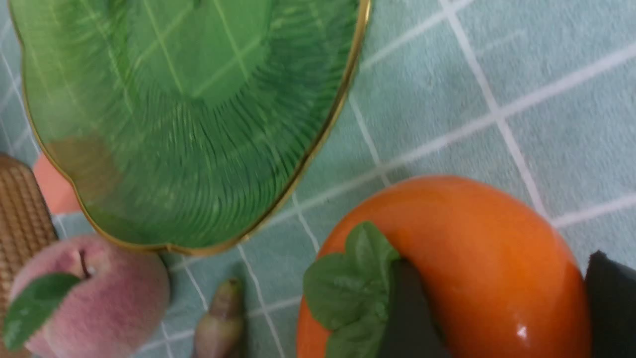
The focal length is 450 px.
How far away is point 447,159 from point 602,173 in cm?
4.8

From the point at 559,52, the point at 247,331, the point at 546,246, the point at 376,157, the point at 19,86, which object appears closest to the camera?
the point at 546,246

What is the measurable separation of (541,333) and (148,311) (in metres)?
0.21

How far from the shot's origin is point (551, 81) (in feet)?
0.46

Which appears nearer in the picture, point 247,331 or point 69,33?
point 247,331

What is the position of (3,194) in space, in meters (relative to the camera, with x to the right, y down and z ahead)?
(-0.247, 0.006, 0.344)

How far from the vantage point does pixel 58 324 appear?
0.725ft

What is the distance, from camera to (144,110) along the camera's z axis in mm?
268

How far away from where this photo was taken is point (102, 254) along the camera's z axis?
24.2cm

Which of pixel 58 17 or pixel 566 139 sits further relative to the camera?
pixel 58 17

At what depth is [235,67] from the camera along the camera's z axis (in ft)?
0.72

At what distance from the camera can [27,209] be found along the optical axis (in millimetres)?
352

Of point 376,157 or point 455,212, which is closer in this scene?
point 455,212

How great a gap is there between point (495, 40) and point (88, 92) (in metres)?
0.24

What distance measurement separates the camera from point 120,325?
0.23 meters

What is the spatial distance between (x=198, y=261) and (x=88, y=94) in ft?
0.41

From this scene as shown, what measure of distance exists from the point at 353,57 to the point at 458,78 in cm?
4.3

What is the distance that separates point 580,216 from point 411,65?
76mm

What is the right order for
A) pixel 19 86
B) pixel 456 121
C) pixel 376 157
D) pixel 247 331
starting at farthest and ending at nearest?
pixel 19 86
pixel 247 331
pixel 376 157
pixel 456 121

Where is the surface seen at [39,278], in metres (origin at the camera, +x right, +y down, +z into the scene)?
(-0.146, 0.046, 0.229)

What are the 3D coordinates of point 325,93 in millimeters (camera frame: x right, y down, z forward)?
(-1, -39, 185)

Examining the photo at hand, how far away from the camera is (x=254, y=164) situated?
215 mm

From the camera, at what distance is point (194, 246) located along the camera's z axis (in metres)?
0.20
